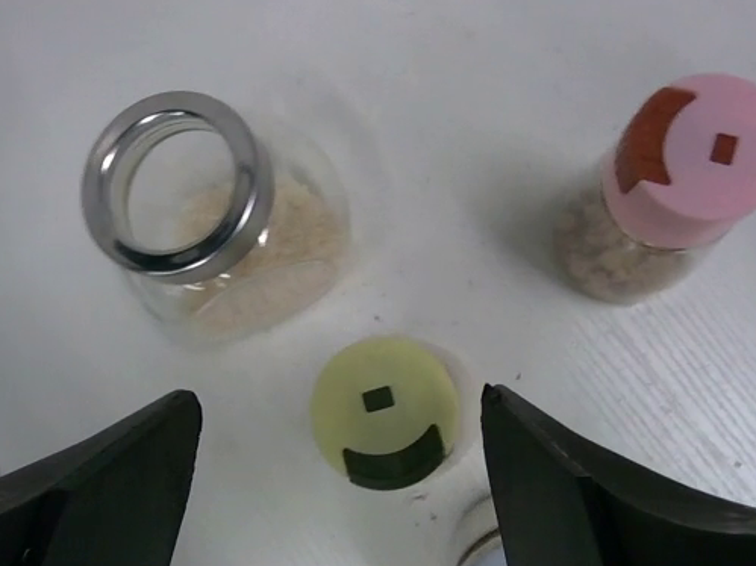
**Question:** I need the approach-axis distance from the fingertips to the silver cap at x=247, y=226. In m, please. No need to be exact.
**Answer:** 0.08

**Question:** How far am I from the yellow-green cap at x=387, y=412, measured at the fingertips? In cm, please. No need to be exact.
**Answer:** 4

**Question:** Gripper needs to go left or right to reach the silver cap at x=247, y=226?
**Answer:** left

